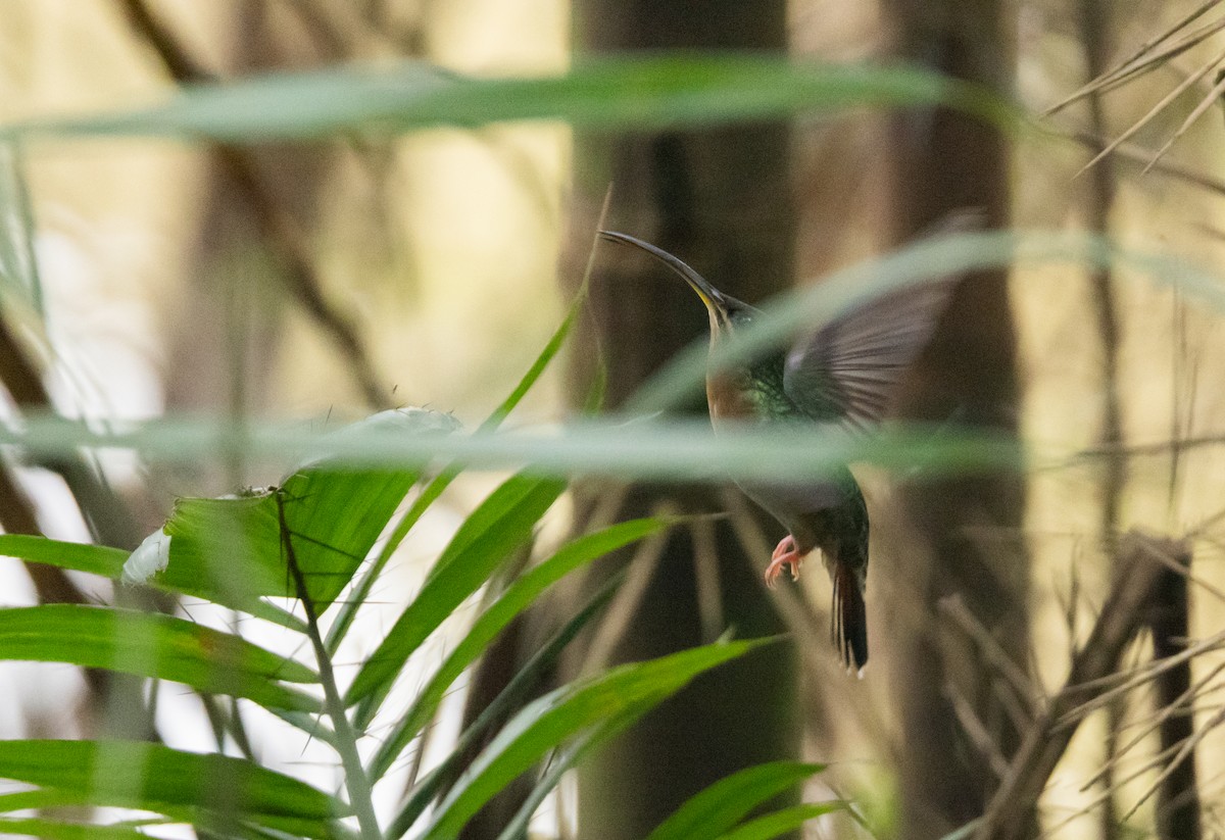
- Estimate the real-world distance between the narrow green leaf blade @ (447, 479) and the hummingbird @ (828, 400). Roughly is fine.
- 6 inches
- Ranking the hummingbird and the narrow green leaf blade @ (447, 479) by distance from the camera, which comes out farther?
- the hummingbird
